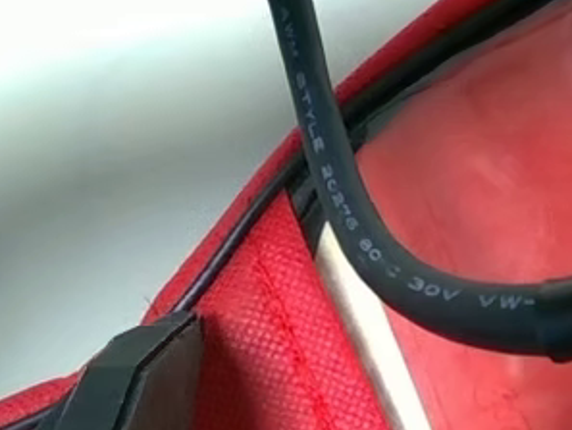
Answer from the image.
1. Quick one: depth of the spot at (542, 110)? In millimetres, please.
Depth: 130 millimeters.
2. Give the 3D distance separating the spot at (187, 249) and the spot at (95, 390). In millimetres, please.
About 51 millimeters, straight-line.
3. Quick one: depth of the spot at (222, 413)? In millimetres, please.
About 121 millimeters.
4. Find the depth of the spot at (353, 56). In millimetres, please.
Maybe 146 millimeters.
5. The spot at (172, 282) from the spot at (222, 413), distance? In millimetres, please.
Around 25 millimeters.
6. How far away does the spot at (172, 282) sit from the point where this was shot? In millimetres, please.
I'd estimate 133 millimeters.
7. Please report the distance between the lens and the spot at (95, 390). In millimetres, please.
I'd estimate 94 millimeters.
